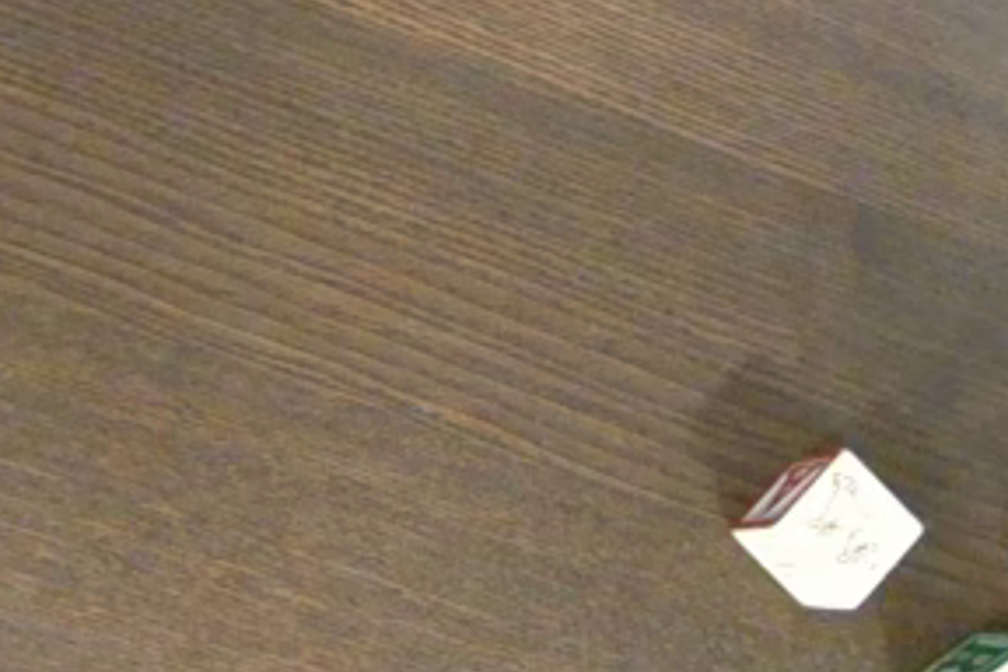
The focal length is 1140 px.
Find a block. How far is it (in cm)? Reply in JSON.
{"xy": [824, 530], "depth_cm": 29.3}
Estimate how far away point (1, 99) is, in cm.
30.8
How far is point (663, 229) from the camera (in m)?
0.33
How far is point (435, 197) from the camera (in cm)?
32.0
